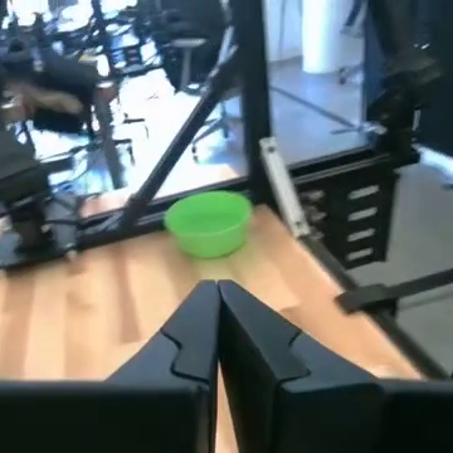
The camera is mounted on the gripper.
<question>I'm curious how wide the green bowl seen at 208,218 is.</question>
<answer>0.120 m.</answer>
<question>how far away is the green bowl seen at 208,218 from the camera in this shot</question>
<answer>0.620 m.</answer>
